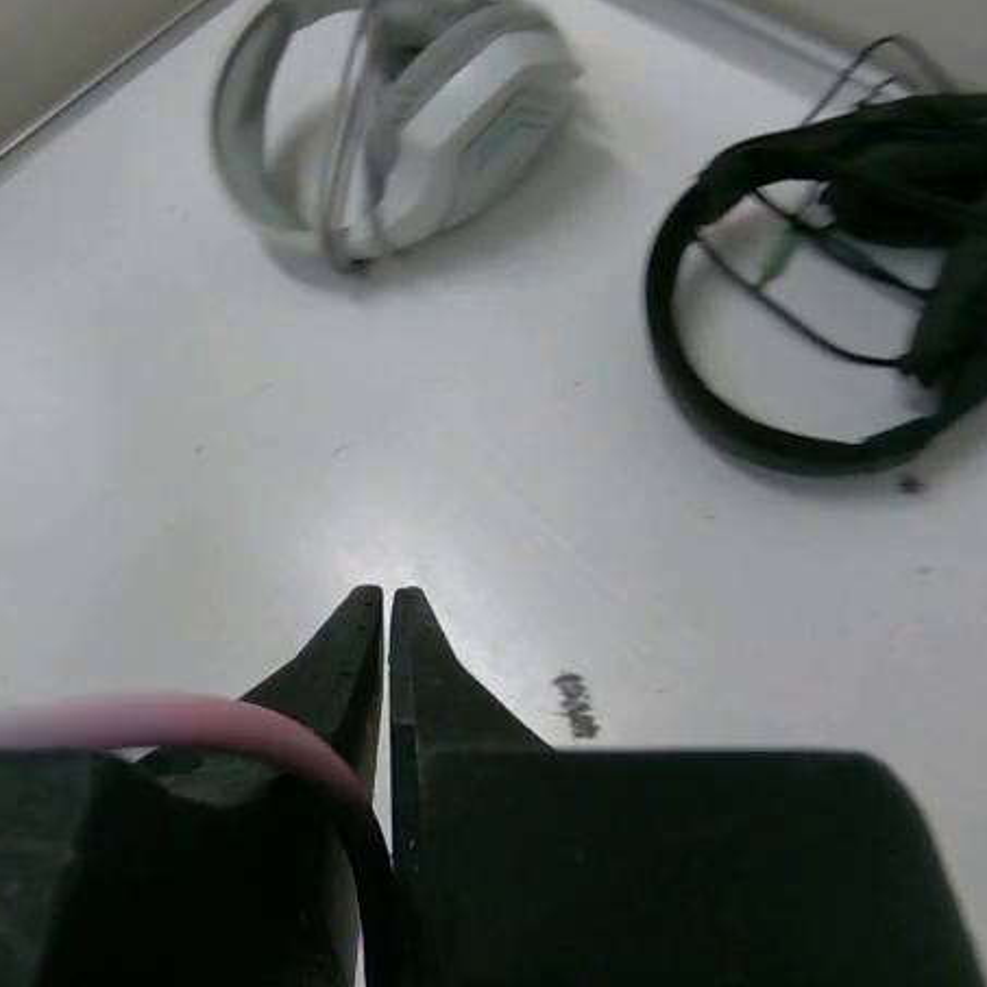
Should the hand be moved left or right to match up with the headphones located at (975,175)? right
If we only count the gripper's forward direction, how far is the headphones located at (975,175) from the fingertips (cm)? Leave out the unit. 23.5
